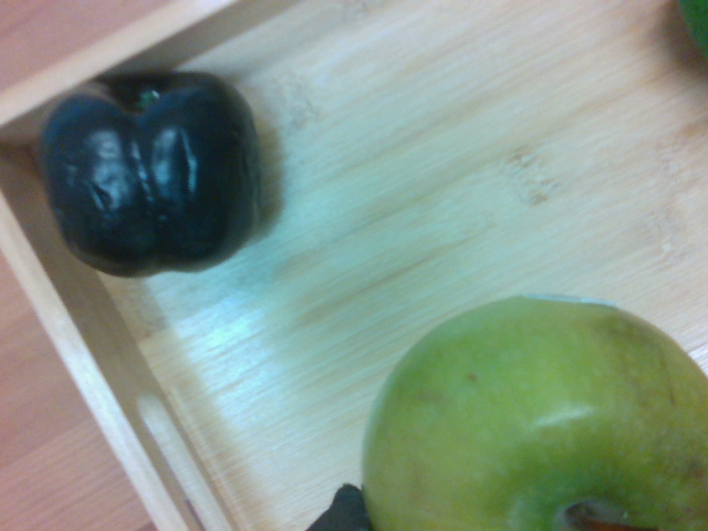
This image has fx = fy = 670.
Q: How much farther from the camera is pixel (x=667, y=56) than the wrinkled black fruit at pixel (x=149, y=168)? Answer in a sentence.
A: Taking the wrinkled black fruit at pixel (x=149, y=168) as the reference, pixel (x=667, y=56) is farther away by 0.047 m.
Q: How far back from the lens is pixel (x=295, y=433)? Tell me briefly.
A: Measured from the camera, pixel (x=295, y=433) is 0.230 m away.
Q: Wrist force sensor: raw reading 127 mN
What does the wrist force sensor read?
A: 127 mN
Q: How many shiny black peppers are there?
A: Just one
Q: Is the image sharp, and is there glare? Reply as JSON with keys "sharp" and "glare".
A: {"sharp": false, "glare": true}
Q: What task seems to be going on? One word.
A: Picking
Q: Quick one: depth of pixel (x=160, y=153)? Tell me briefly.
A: Looking through the camera, pixel (x=160, y=153) is about 0.173 m away.
